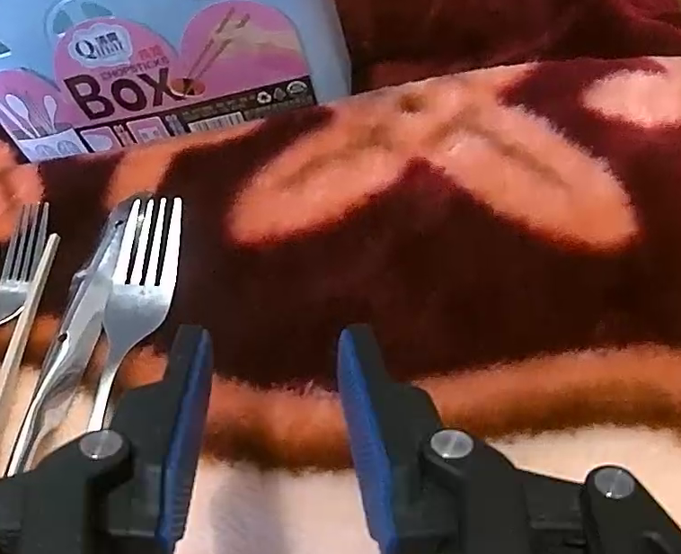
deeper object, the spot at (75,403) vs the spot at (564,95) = spot at (564,95)
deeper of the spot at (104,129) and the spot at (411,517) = spot at (104,129)
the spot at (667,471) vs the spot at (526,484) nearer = spot at (526,484)
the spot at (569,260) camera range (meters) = 0.152
